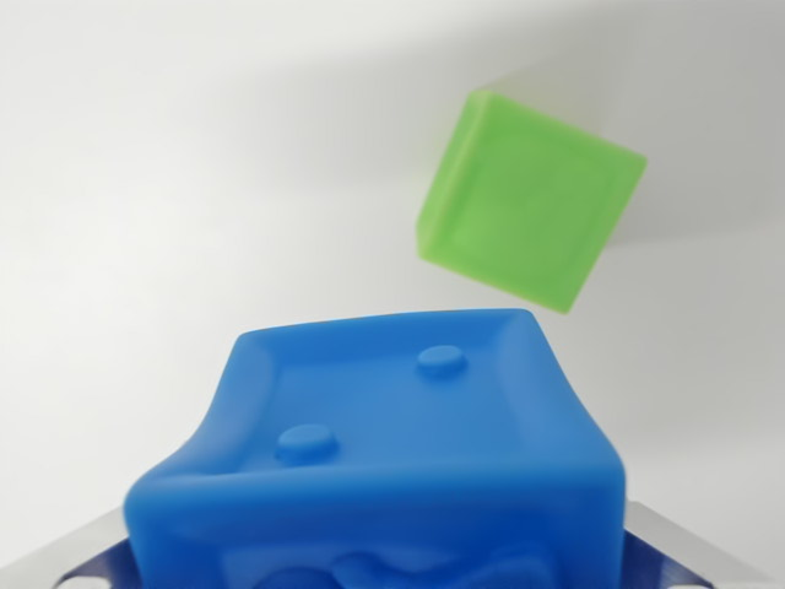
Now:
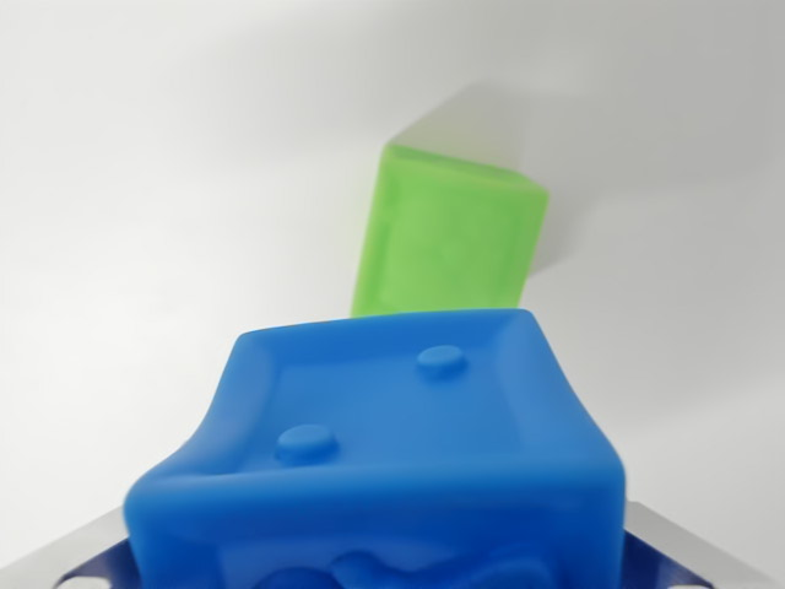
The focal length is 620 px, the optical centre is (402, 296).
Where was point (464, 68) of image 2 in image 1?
[565, 30]
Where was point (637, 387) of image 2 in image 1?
[666, 384]
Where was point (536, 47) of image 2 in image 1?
[640, 22]
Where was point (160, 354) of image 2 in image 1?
[194, 270]
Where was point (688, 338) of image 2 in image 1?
[726, 343]
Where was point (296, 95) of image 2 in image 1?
[390, 25]
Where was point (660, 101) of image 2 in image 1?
[748, 101]
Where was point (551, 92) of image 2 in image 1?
[645, 71]
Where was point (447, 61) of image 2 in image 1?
[549, 20]
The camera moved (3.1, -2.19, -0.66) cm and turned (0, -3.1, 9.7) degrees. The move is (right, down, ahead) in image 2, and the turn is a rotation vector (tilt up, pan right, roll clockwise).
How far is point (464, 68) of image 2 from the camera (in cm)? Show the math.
In image 1: (565, 30)
Lens distortion: small
With the camera's turn undone = (565, 30) rotated by (0, 3.1, -9.7) degrees = (553, -1)
Disparity in x = 553 - 464 = 89 px
Pixels from centre = 553 - 402 = 151 px
Depth = (focal length * move right - pixels from centre * move ahead) / disparity = (620 * 3.1 - 151 * (-0.66)) / 89 = (1922 - (-99.66)) / 89 = 2021.66 / 89 = 22.7 cm
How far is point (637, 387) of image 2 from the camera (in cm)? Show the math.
In image 1: (666, 384)
Lens distortion: small
With the camera's turn undone = (666, 384) rotated by (0, 3.1, -9.7) degrees = (718, 336)
Disparity in x = 718 - 637 = 81 px
Pixels from centre = 718 - 402 = 316 px
Depth = (focal length * move right - pixels from centre * move ahead) / disparity = (620 * 3.1 - 316 * (-0.66)) / 81 = (1922 - (-208.56)) / 81 = 2130.56 / 81 = 26.3 cm
